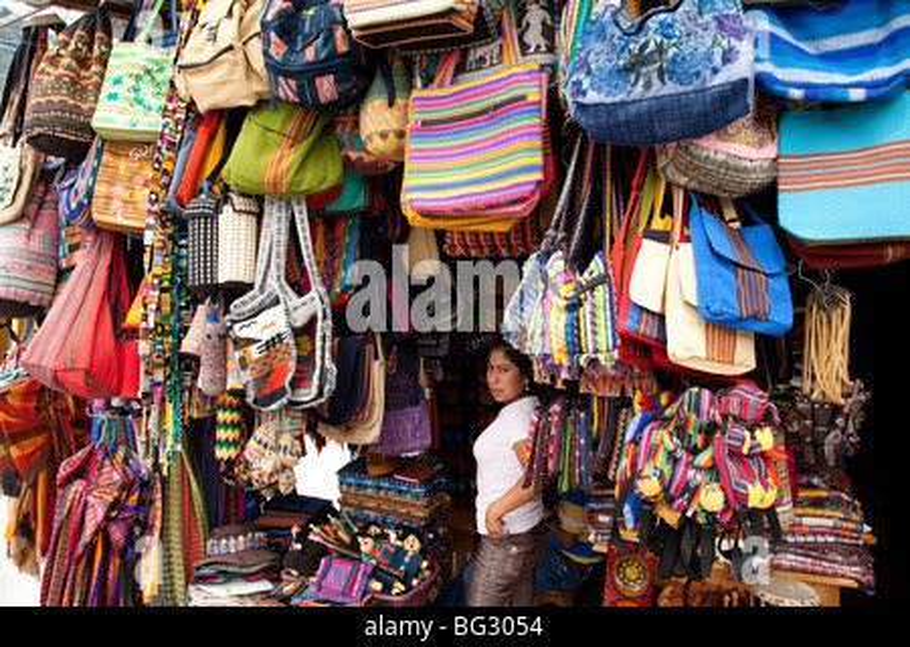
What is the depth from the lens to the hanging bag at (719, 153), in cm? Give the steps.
Edge pixels: (658, 173), (778, 111)
Actual size across the line of sight: about 35.4 cm
Size in the image = sqrt((778 - 658)^2 + (173 - 111)^2) = 135 px
Focal length: about 560 px
Depth = focal length * actual size / size in the image = 560 * 35.4 / 135 = 146.8 cm
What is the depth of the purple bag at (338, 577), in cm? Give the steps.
Edge pixels: (311, 584), (368, 584)
Actual size across the line of sight: about 25.8 cm
Size in the image = 368 - 311 = 57 px
Depth = focal length * actual size / size in the image = 560 * 25.8 / 57 = 253.5 cm
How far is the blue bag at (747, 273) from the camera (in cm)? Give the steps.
Edge pixels: (740, 201), (755, 333)
Actual size across the line of sight: about 35.0 cm
Size in the image = sqrt((755 - 740)^2 + (333 - 201)^2) = 133 px
Depth = focal length * actual size / size in the image = 560 * 35.0 / 133 = 147.4 cm
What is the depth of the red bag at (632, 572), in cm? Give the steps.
Edge pixels: (613, 545), (613, 606)
Actual size across the line of sight: about 26.0 cm
Size in the image = 606 - 545 = 61 px
Depth = focal length * actual size / size in the image = 560 * 26.0 / 61 = 238.7 cm
